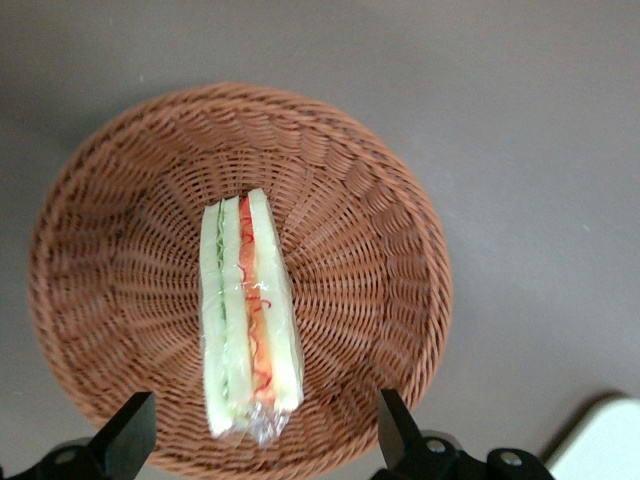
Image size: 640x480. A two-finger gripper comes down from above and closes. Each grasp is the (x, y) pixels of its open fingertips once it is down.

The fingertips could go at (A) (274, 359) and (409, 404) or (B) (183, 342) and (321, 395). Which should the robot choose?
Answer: B

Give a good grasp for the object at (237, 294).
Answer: [[182, 382], [329, 348]]

